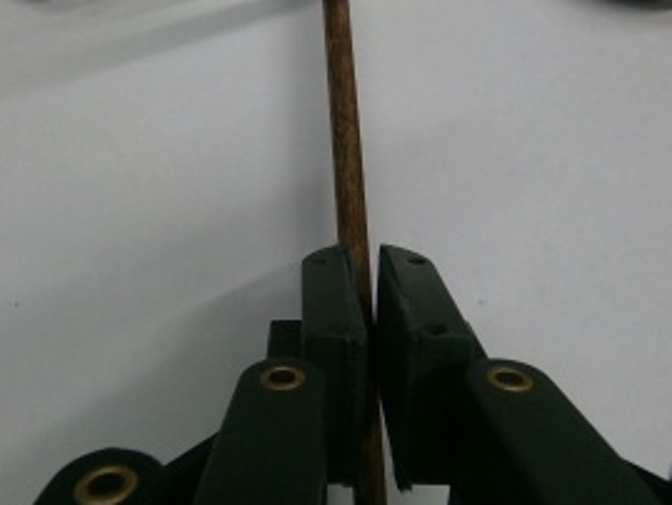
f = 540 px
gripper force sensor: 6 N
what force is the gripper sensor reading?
the gripper force sensor reads 6 N.
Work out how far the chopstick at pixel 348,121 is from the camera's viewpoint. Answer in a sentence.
The chopstick at pixel 348,121 appears at a camera distance of 12.0 cm.
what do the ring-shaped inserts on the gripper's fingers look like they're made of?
brass or a similar metal
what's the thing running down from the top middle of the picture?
a thin brown stick
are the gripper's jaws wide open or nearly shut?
they're nearly shut, with just a narrow gap between them.
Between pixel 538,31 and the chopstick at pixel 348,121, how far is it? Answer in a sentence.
Going straight from the chopstick at pixel 348,121 to pixel 538,31 covers 10.1 cm.
